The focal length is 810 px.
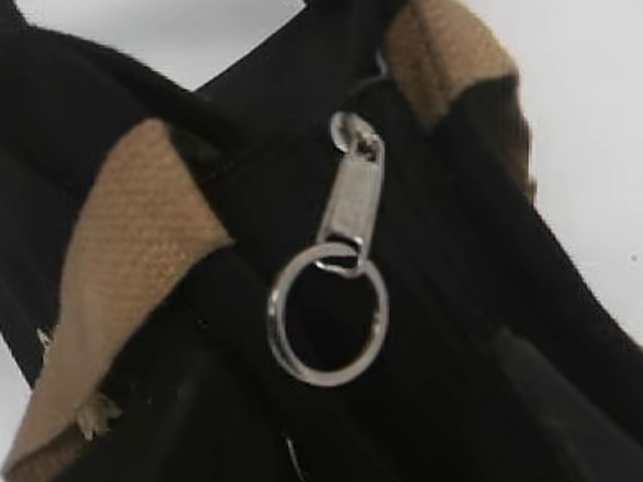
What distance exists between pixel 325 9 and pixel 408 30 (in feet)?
0.11

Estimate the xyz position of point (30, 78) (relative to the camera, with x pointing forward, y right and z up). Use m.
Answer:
(0.149, -0.052, 0.029)

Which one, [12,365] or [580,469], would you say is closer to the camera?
[580,469]

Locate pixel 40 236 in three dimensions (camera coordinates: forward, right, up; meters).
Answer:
(0.182, -0.061, 0.001)

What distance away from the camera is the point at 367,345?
0.15 metres

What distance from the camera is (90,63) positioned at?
14.4cm

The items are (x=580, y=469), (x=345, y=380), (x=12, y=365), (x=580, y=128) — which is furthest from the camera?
(x=580, y=128)

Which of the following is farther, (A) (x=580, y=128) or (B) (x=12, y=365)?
(A) (x=580, y=128)

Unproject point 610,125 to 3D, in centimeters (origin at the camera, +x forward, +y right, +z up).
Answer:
(38.9, 14.0, 5.6)

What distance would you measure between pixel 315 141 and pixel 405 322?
1.49 inches

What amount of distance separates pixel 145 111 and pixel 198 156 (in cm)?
1.2

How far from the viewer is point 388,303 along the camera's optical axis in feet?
0.49

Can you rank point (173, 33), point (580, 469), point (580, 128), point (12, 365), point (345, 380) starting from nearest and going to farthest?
point (580, 469) → point (345, 380) → point (12, 365) → point (173, 33) → point (580, 128)

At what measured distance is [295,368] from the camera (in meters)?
0.14

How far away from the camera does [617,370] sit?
0.17 meters

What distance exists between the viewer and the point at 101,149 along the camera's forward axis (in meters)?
0.15

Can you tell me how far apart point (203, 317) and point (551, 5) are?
305mm

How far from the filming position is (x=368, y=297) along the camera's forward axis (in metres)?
0.15

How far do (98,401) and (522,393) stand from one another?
0.16 meters

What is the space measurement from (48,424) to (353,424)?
0.09 meters

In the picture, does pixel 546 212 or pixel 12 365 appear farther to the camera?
pixel 546 212

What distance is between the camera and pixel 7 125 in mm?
163

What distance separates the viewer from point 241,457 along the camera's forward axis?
6.41 inches
